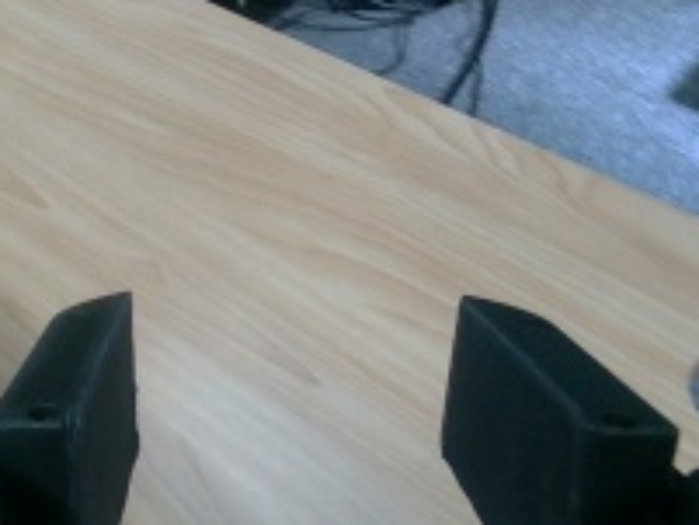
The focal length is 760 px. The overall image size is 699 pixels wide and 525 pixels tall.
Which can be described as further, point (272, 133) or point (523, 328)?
point (272, 133)

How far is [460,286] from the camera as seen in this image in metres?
0.361

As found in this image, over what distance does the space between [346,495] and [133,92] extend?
28.0 cm

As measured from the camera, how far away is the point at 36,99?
1.448 feet

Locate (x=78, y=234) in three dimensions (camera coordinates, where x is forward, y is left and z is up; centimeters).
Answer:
(36.9, 13.7, 1.5)

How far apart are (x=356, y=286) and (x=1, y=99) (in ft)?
0.837

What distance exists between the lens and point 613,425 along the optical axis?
0.077 metres

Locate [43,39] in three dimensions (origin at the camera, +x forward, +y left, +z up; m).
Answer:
(0.481, 0.201, 0.147)

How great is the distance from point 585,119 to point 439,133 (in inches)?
40.55

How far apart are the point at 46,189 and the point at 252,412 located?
0.585 ft

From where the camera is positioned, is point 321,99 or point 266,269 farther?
point 321,99

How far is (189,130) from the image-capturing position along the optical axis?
1.400ft

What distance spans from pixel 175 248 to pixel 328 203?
8.1 centimetres

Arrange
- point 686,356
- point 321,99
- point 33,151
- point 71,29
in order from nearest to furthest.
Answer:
point 686,356, point 33,151, point 321,99, point 71,29

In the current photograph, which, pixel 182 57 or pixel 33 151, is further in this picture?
pixel 182 57

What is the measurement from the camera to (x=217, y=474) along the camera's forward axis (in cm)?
29.0

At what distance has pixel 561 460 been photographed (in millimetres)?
79

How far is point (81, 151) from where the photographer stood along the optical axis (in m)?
0.412

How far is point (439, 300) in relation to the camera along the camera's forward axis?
354 millimetres

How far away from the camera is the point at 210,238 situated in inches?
14.67

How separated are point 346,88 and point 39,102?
0.599ft

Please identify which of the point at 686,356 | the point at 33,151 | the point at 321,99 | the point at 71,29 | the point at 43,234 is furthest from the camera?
the point at 71,29

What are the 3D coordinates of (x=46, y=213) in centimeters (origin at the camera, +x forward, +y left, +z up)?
(37.8, 15.8, 2.6)
